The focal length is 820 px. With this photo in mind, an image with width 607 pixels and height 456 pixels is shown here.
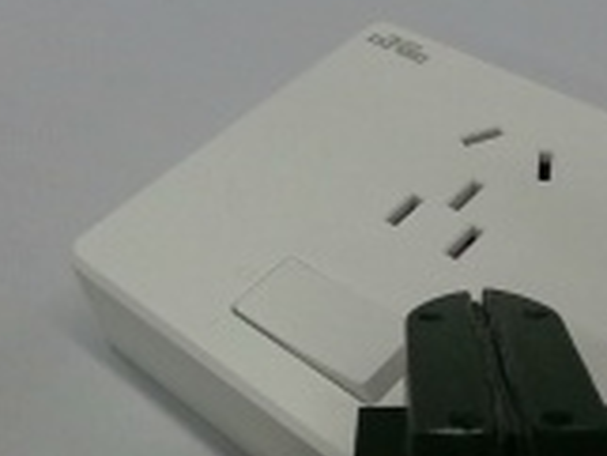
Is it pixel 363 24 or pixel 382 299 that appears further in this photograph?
pixel 363 24

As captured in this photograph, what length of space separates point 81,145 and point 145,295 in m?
0.080

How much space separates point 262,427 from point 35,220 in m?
0.088

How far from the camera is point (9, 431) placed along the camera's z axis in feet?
0.491

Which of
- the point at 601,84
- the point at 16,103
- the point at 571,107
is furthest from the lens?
the point at 16,103

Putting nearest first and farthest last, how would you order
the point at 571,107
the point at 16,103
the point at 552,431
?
1. the point at 552,431
2. the point at 571,107
3. the point at 16,103

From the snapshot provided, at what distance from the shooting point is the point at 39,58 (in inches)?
9.16

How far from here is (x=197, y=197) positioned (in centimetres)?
14.9

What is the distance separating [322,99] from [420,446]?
0.100 meters

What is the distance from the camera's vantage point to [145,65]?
8.80 inches

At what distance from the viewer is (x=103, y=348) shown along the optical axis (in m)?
0.160

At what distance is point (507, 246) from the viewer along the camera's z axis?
0.130 meters

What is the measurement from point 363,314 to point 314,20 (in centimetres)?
12.5

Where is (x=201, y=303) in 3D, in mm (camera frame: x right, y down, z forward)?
(-16, 12, 132)

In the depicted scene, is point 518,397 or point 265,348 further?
point 265,348

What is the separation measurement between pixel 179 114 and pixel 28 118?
0.125 ft

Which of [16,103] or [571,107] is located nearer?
[571,107]

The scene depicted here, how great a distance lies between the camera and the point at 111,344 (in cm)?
15.7

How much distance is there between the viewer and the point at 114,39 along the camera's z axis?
0.235m

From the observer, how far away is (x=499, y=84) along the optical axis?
0.520ft

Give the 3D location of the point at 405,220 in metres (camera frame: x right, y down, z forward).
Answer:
(0.017, -0.001, 0.137)

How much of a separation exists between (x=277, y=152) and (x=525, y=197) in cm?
4.7

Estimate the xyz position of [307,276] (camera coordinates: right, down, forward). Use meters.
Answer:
(0.001, 0.008, 0.131)
